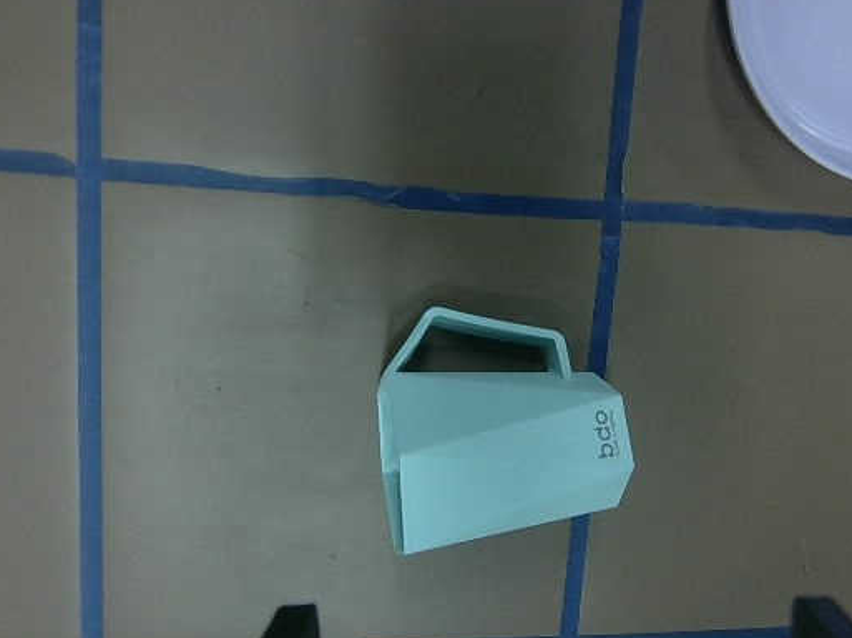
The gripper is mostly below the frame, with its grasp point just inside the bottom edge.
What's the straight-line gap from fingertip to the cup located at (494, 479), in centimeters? about 15.7 cm
